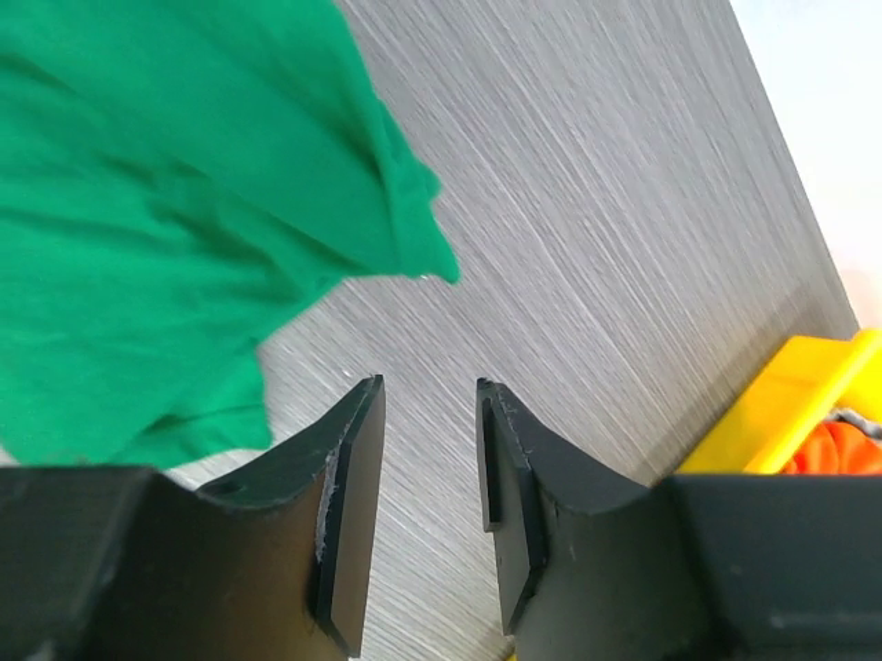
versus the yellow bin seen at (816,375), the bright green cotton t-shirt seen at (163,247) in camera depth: closer
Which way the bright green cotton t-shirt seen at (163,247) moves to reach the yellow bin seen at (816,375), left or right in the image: right.
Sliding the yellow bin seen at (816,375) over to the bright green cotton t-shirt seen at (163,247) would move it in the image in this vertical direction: up.
